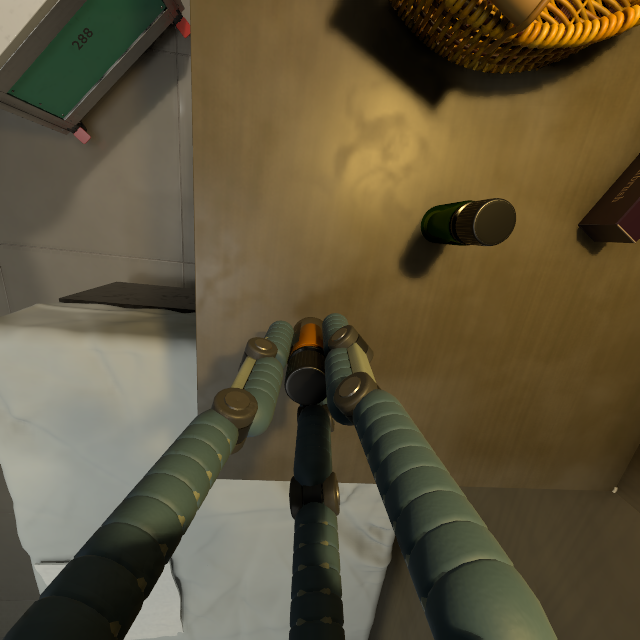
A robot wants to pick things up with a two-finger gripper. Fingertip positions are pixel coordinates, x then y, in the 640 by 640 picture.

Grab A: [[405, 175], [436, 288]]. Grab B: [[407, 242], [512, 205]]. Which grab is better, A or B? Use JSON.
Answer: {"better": "B", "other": "slips"}

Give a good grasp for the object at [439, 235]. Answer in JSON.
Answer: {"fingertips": [[455, 262], [464, 180]]}

